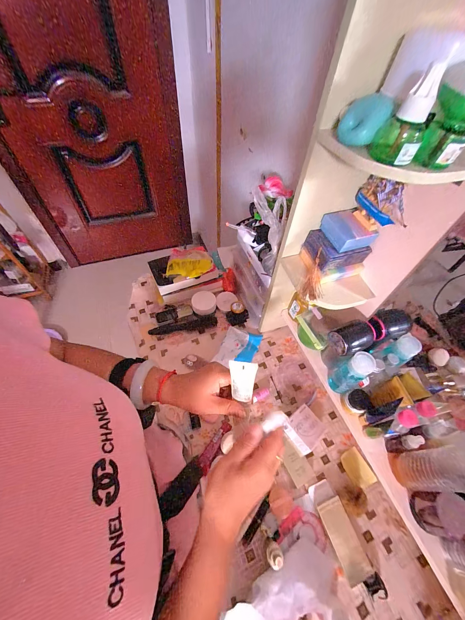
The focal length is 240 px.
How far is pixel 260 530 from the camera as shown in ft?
1.613

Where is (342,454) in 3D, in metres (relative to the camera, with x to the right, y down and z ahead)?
(0.269, 0.352, 0.584)

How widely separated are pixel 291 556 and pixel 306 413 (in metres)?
0.266

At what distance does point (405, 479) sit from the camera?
0.447m

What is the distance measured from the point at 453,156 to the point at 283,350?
1.874 ft

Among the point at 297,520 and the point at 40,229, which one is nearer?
the point at 297,520

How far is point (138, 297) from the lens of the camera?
85.8 centimetres

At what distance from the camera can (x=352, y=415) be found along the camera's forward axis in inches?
21.33

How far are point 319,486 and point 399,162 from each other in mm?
626

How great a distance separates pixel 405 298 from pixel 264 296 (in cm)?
62.2

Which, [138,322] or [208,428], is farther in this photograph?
[138,322]

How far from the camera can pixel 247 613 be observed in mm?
394

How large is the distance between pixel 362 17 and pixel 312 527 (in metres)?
0.815

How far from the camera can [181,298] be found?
81.7cm

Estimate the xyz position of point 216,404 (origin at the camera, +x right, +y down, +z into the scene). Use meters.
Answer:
(-0.022, 0.126, 0.318)

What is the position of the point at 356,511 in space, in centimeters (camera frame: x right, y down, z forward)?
(25.9, 42.1, 50.0)

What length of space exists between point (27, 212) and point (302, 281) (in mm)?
1731

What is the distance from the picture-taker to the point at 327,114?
334mm

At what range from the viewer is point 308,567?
444mm

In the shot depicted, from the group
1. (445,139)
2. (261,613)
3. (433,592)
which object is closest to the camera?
(445,139)

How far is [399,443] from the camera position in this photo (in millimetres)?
482

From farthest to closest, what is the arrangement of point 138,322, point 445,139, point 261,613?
point 138,322, point 261,613, point 445,139

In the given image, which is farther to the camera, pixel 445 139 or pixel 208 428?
pixel 208 428
